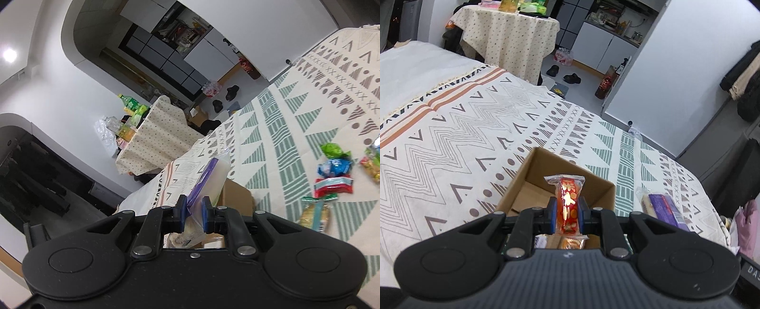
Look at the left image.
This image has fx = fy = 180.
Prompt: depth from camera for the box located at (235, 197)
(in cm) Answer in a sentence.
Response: Looking through the camera, the box located at (235, 197) is about 29.0 cm away.

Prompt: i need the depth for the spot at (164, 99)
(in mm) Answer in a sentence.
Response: In camera coordinates, the spot at (164, 99) has a depth of 1144 mm.

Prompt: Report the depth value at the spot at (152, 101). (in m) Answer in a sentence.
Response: The spot at (152, 101) lies at roughly 2.963 m from the camera.

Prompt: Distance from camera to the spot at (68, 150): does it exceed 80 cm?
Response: yes

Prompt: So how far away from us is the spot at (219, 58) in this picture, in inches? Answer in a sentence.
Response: Along the camera's viewing axis, the spot at (219, 58) is 92.2 in out.

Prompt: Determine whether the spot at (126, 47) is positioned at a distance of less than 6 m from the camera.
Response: yes

